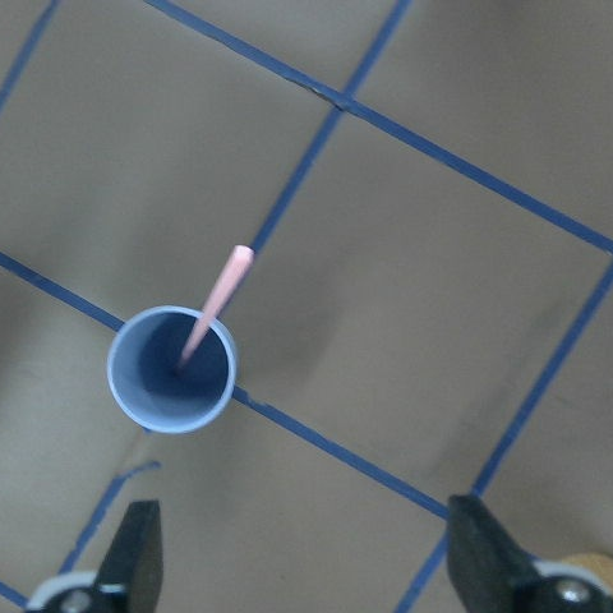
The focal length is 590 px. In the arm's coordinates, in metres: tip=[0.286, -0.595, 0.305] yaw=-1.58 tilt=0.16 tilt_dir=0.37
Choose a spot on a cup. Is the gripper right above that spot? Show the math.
Cup: pixel (169, 401)
Spot straight below the gripper: (298, 393)
Error right in the image ≈ -0.092 m
Error up in the image ≈ 0.001 m
Image right, in the arm's axes = (cos(yaw), sin(yaw)) = (cos(-1.58), sin(-1.58)) = (-0.009, -1.000)
Image up, in the arm's axes = (-sin(yaw), cos(yaw)) = (1.000, -0.009)
Move = error right * image right + error up * image up = -0.092 * (-0.009, -1.000) + 0.001 * (1.000, -0.009) = (0.002, 0.092) m
New position = tip + move = (0.286, -0.595) + (0.002, 0.092) = (0.288, -0.503) m
Distance to move = sqrt(0.002^2 + 0.092^2) = 0.092 m
Lined up (within 0.02 m)? 0.092 >= 0.02, so no
